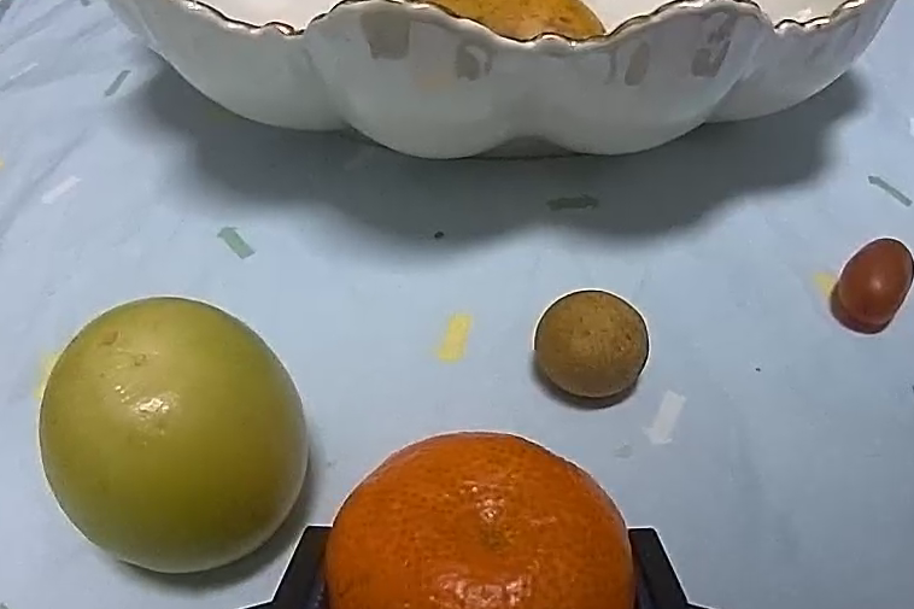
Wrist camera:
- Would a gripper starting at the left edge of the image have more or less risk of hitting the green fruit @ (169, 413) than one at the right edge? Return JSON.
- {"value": "more"}
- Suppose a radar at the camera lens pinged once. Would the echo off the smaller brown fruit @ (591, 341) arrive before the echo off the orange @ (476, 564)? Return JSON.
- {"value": "no"}
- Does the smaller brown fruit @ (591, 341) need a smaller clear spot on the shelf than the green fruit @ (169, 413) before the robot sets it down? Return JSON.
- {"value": "yes"}
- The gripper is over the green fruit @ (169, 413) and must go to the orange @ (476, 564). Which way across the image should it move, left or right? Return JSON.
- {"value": "right"}
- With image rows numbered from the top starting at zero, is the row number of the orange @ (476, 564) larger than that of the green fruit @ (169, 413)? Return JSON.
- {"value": "yes"}
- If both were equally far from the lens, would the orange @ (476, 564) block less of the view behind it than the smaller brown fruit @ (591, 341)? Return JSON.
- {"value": "no"}
